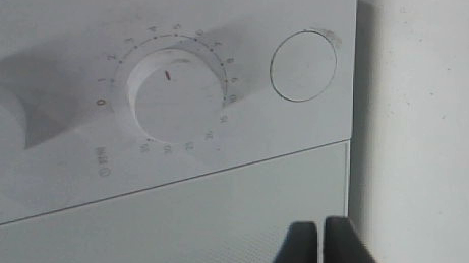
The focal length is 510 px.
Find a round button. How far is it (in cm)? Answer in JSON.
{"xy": [303, 64], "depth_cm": 23.8}
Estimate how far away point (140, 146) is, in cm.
21.9
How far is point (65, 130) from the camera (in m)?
0.203
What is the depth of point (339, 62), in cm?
24.6
